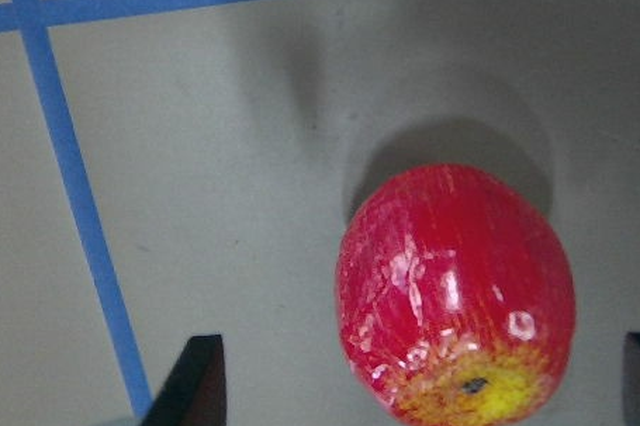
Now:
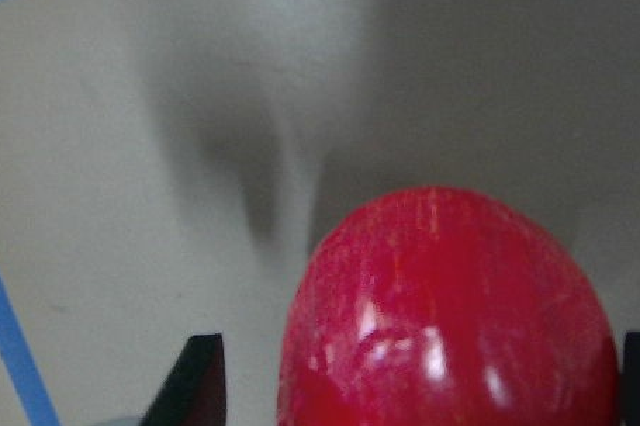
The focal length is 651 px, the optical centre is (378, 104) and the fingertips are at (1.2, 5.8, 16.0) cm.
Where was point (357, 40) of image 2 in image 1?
[384, 58]
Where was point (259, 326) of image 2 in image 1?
[297, 267]
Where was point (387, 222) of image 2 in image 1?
[418, 186]
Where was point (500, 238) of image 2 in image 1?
[495, 196]
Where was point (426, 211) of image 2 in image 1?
[445, 179]
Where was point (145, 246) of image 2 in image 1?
[214, 204]
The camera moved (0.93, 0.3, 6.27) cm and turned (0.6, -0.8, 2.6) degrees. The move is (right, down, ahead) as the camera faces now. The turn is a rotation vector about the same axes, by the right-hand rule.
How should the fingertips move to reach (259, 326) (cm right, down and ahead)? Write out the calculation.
Match in image 1: (297, 267)
Lens distortion: small
Corrected for the turn = (297, 267) rotated by (-0.6, 0.8, -2.6) degrees = (314, 277)
Disparity in x = 314 - 259 = 55 px
Pixels from centre = 314 - 378 = -64 px
Depth = (focal length * move right - pixels from centre * move ahead) / disparity = (651 * 0.93 - (-64) * 6.27) / 55 = (605.43 - (-401.28)) / 55 = 1006.71 / 55 = 18.3 cm
Right of the camera = (x - centre x) * depth / focal length = (259 - 378) * 18.3 / 651 = -3.3 cm
Down from the camera = (y - centre y) * depth / focal length = (326 - 104) * 18.3 / 651 = 6.2 cm
Offset = (right, down, depth) - fingertips = (-3.3, 6.2, 18.3) - (1.2, 5.8, 16.0) = (-4.5, 0.4, 2.3) cm
Would the fingertips close on that exact spot? no
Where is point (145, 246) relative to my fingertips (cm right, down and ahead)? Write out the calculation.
Match in image 1: (214, 204)
Lens distortion: small
Corrected for the turn = (214, 204) rotated by (-0.6, 0.8, -2.6) degrees = (228, 218)
Disparity in x = 228 - 145 = 83 px
Pixels from centre = 228 - 378 = -150 px
Depth = (focal length * move right - pixels from centre * move ahead) / disparity = (651 * 0.93 - (-150) * 6.27) / 83 = (605.43 - (-940.5)) / 83 = 1545.93 / 83 = 18.6 cm
Right of the camera = (x - centre x) * depth / focal length = (145 - 378) * 18.6 / 651 = -6.7 cm
Down from the camera = (y - centre y) * depth / focal length = (246 - 104) * 18.6 / 651 = 4.1 cm
Offset = (right, down, depth) - fingertips = (-6.7, 4.1, 18.6) - (1.2, 5.8, 16.0) = (-7.9, -1.7, 2.6) cm
Would the fingertips close on that exact spot? no
